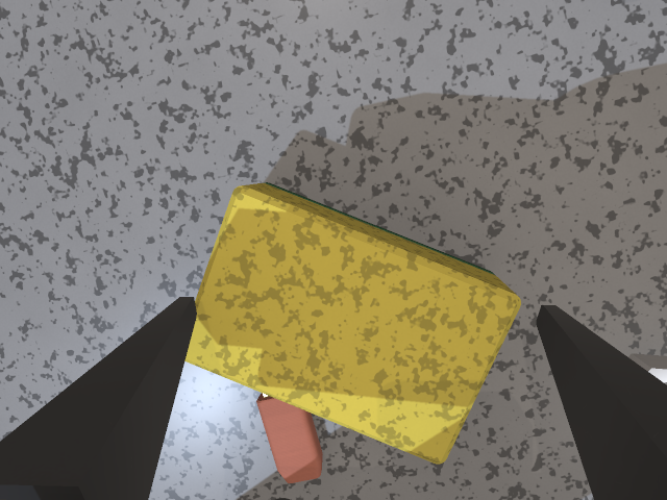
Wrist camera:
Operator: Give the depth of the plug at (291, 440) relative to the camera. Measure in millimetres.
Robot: It's about 186mm away.
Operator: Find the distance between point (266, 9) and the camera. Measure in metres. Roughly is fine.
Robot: Depth: 0.17m.
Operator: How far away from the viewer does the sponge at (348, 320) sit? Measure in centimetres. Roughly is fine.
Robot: Estimated at 15cm.
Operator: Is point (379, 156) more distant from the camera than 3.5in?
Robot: Yes.
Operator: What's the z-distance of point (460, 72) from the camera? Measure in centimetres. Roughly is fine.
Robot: The depth is 17cm.
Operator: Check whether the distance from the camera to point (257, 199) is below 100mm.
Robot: No.
